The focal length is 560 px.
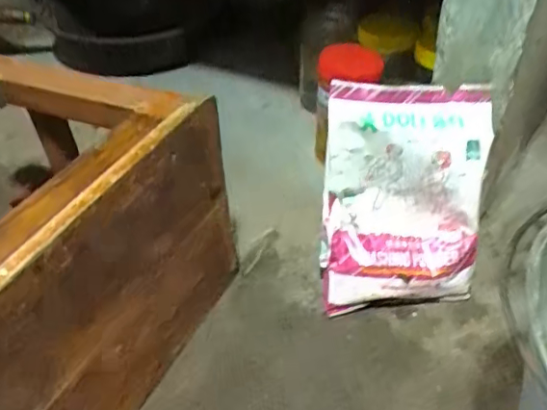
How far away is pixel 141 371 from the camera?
0.504m

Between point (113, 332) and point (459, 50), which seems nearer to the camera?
point (113, 332)

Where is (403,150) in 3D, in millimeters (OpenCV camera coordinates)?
(120, -51, 523)

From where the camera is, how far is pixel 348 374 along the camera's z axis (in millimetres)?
537

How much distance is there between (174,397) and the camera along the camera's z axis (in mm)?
522

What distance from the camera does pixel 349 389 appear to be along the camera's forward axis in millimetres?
526

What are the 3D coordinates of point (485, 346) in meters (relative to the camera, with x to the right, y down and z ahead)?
(0.208, 0.139, 0.551)

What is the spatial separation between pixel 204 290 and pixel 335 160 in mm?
182

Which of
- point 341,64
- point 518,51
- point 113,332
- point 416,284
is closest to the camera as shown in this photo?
point 113,332

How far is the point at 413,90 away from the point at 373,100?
1.45 inches

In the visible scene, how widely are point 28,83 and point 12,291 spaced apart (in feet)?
0.798

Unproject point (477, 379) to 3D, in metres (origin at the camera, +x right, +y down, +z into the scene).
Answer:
(0.191, 0.164, 0.527)

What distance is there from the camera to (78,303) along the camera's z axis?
39.4 cm

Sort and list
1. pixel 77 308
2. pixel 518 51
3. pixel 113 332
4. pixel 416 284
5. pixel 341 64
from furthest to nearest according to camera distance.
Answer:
pixel 341 64 > pixel 416 284 > pixel 518 51 > pixel 113 332 > pixel 77 308

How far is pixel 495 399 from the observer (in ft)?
1.678

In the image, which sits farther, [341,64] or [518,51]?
[341,64]

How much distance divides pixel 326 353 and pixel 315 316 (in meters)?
0.045

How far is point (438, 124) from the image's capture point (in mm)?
518

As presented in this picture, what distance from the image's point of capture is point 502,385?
20.49 inches

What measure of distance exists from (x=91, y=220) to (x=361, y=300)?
30.2 cm

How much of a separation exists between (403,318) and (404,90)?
235 millimetres

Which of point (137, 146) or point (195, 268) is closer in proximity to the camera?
point (137, 146)

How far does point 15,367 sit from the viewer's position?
353 millimetres
